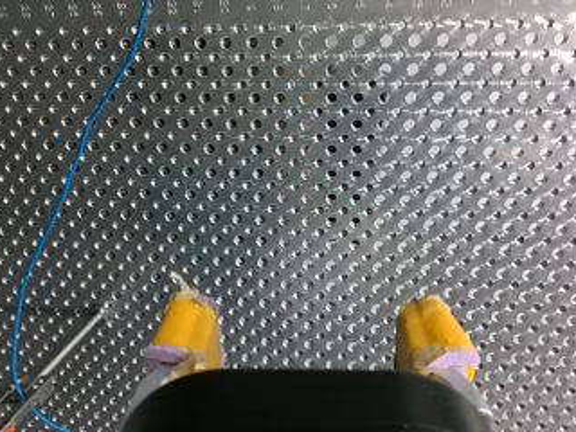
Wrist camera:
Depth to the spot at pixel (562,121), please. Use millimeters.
395 mm

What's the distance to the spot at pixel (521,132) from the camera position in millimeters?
402 mm

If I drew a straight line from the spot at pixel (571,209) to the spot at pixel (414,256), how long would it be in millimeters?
124 mm

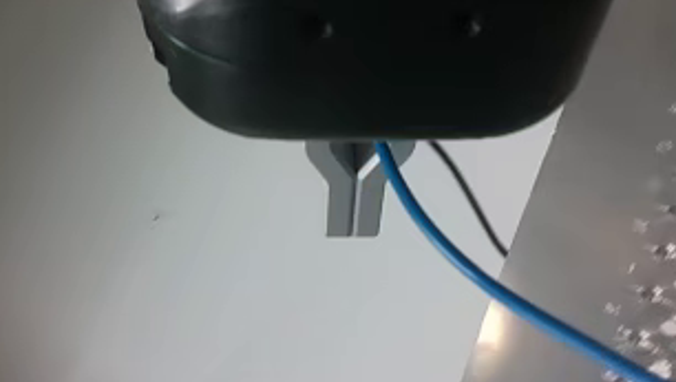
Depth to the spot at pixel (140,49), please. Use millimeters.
1627 mm

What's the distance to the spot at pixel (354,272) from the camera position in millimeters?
1150 mm

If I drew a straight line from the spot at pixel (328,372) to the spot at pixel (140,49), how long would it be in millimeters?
954 mm

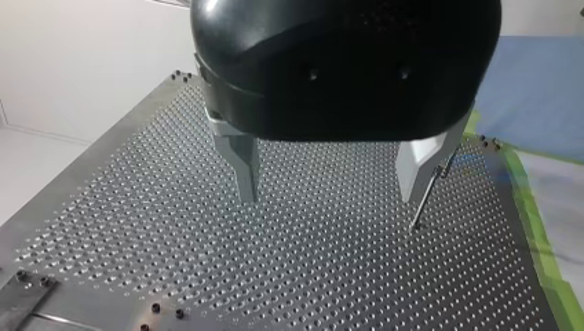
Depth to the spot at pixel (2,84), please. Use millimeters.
1748 mm

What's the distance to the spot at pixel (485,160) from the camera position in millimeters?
935 mm

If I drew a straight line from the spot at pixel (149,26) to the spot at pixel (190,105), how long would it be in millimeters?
731 mm

